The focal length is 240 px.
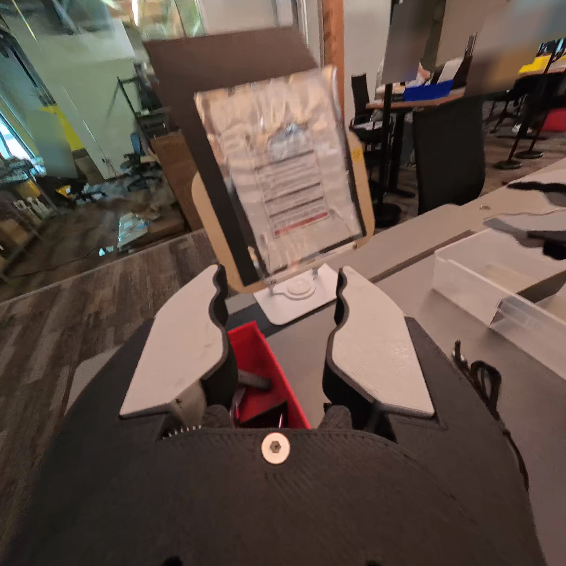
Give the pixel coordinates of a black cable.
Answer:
(480, 376)

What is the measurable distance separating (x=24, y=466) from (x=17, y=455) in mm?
88

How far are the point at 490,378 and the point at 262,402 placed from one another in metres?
0.382

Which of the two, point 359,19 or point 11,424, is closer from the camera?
point 11,424

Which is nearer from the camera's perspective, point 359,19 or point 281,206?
point 281,206

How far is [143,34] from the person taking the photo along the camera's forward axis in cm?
369.7

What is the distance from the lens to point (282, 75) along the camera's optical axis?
409 millimetres

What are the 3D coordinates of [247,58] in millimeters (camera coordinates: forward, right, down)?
(398, -60, -376)

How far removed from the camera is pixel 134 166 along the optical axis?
477.4 cm

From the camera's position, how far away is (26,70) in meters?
4.188

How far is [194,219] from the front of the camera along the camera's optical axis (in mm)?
2661

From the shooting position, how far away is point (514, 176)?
2457 mm

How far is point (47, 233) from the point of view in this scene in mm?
3681

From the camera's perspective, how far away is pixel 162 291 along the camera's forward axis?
6.432 feet

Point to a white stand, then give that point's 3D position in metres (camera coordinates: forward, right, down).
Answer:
(294,301), at (0.592, 0.028, 0.047)

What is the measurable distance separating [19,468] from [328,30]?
3.825 metres

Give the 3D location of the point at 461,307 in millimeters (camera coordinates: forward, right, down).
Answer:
(503, 378, 52)

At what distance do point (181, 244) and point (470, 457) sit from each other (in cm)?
280.2

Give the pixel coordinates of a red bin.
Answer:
[264, 373]
